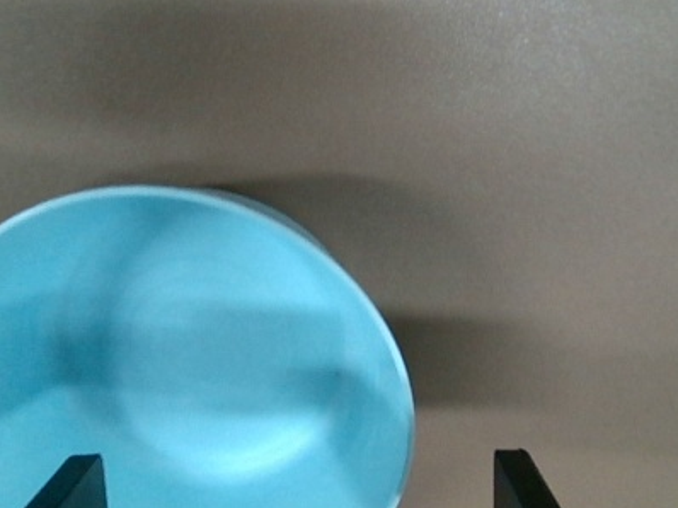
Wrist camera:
Query: Check whether the blue bowl at pixel x=172, y=331 lies right of the TCP. True or false?
Result: False.
Query: If we only count the gripper's forward direction, how far is the blue bowl at pixel x=172, y=331 from the fingertips? Tell me briefly.
Result: Approx. 3.8cm.
Query: up or down in the cam view to aim at the blue bowl at pixel x=172, y=331
Tell me briefly.
Result: Up, toward the blue bowl at pixel x=172, y=331.
